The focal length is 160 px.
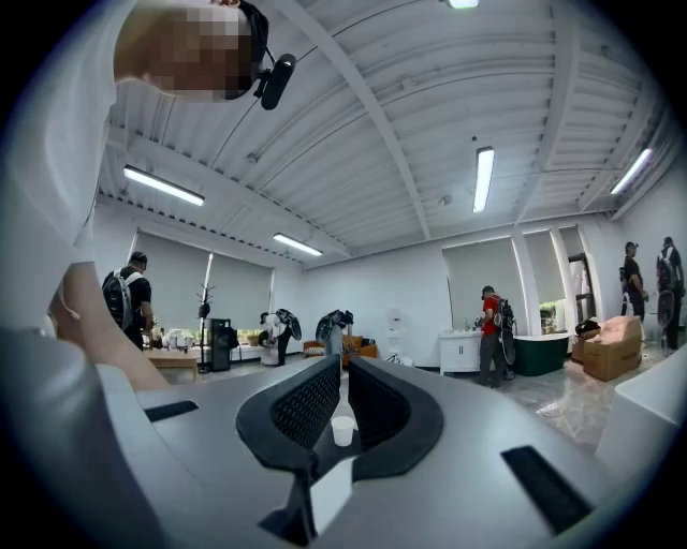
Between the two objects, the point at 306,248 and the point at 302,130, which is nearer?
the point at 302,130

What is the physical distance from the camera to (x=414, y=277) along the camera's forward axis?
10.578 feet

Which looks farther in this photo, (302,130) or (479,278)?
(479,278)

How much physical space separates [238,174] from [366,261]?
120.24 inches

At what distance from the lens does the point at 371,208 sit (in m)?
2.462

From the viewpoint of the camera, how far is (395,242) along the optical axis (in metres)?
3.392

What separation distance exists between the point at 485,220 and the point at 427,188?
1640 millimetres

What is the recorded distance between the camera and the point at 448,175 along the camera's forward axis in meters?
1.683

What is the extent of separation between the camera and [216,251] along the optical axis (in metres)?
2.972

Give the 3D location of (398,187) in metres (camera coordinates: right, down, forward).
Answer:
(0.717, -1.149, 1.980)

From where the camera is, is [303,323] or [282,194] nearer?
[282,194]

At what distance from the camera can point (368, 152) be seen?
1.493 m

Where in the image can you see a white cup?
(341, 431)

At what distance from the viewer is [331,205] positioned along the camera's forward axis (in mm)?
2376

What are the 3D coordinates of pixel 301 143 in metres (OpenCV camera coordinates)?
(-0.449, -1.307, 1.354)

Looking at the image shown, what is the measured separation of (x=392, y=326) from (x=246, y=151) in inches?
140.51

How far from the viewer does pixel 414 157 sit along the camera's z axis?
1495 mm

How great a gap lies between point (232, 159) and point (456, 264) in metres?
3.973
